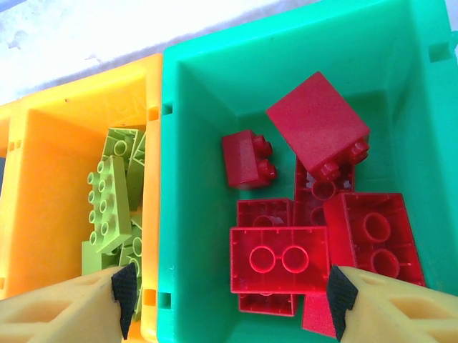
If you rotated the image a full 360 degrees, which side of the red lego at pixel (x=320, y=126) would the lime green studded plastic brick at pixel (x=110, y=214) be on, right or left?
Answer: Left
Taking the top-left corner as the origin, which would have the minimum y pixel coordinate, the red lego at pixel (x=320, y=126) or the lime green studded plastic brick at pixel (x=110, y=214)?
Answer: The red lego
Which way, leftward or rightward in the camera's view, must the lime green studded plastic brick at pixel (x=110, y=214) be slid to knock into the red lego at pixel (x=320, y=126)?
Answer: Rightward
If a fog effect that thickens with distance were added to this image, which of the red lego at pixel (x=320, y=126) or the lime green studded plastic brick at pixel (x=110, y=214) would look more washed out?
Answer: The lime green studded plastic brick
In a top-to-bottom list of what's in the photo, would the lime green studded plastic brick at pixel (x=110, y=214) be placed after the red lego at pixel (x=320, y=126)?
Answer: Yes
